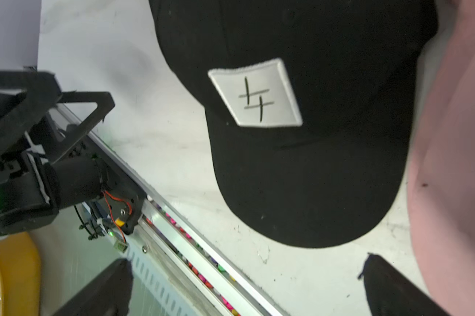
Question: Looking at this photo, what's the depth of the brim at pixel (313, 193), in mm?
Answer: ~198 mm.

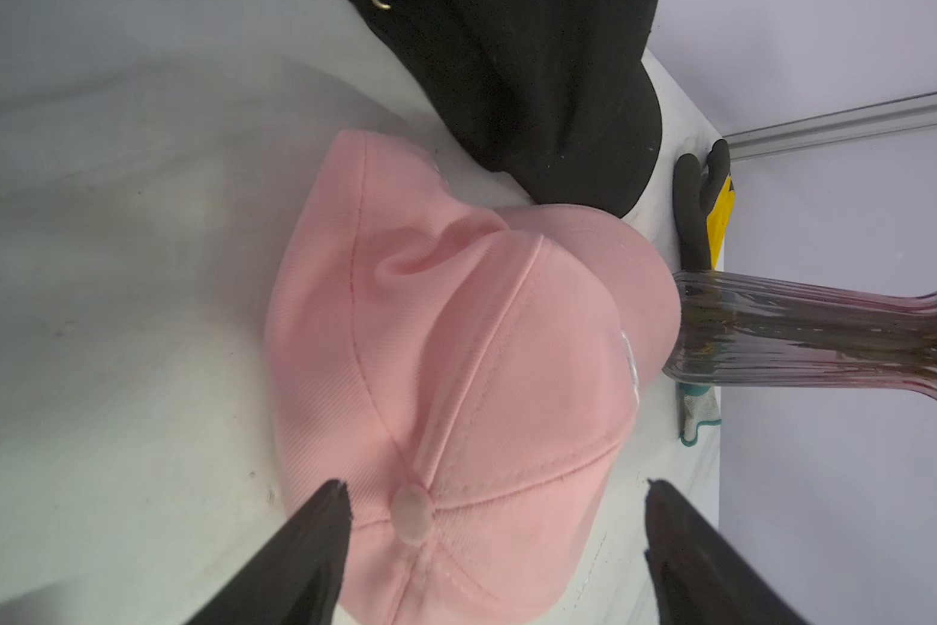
Question: Looking at this photo, what's the depth of the vase, in mm?
Answer: ~329 mm.

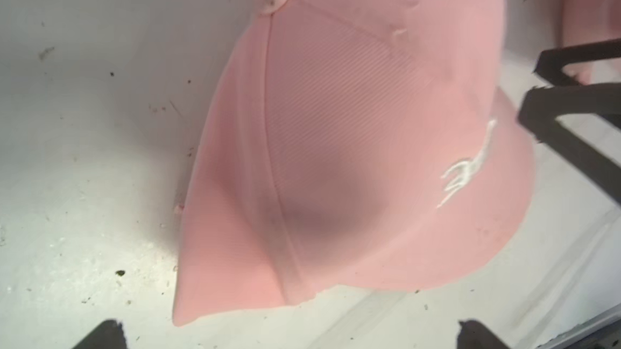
Question: Looking at this photo, what's the depth of the pink cap at pixel (362, 173), in mm?
Answer: ~118 mm.

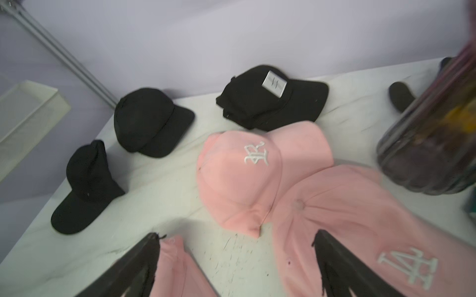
Question: Looking at this photo, what's the depth of the brim at pixel (164, 141), in mm?
Answer: ~463 mm.

